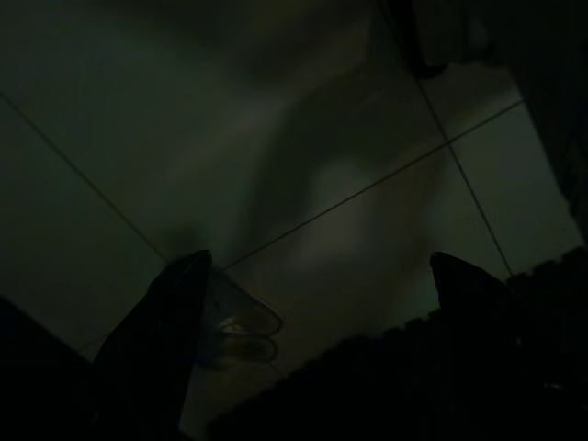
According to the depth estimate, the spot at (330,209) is 675 millimeters from the camera.
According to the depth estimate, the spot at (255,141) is 609 millimeters from the camera.
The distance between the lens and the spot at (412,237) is 694 millimeters.
